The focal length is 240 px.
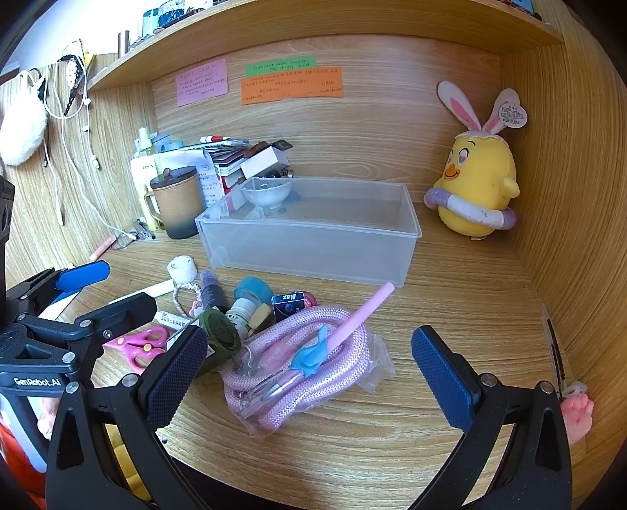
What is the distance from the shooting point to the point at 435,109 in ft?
1.106

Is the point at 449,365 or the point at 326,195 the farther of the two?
the point at 326,195

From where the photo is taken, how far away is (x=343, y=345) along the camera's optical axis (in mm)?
168

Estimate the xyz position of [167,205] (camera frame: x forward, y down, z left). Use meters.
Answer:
(0.348, -0.092, 0.234)

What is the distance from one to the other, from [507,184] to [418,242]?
0.540ft

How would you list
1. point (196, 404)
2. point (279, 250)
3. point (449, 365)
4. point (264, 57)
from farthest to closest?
point (264, 57)
point (279, 250)
point (196, 404)
point (449, 365)

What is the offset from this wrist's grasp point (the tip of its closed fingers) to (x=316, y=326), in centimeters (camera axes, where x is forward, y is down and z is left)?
(6.0, 1.6, -0.5)

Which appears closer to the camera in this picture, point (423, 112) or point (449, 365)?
point (449, 365)

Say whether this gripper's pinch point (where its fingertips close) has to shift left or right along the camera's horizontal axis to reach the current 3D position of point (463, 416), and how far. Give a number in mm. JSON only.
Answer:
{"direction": "right", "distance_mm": 49}

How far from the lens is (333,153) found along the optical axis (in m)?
0.443

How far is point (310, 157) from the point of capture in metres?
0.458

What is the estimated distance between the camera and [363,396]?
16.6cm

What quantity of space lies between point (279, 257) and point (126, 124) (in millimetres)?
501

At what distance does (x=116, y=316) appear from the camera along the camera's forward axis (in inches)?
3.81

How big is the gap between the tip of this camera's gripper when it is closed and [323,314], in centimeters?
6.4

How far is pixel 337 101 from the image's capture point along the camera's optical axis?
38.0 cm

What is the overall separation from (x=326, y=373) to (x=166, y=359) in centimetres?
10.9

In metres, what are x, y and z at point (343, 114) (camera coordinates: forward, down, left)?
(0.393, -0.274, -0.066)

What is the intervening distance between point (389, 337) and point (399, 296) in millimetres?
59

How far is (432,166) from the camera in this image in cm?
40.5

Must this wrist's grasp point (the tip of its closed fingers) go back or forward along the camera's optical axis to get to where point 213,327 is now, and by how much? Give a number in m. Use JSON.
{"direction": "forward", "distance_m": 0.034}

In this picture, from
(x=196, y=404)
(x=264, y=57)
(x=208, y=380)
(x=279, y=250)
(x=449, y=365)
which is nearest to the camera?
(x=449, y=365)

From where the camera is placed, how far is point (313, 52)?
1.071 ft

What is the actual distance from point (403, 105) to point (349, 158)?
153 mm

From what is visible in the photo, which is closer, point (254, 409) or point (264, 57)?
point (254, 409)

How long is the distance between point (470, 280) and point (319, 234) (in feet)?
0.672

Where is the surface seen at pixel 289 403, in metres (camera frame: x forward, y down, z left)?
(0.137, 0.091, 0.012)
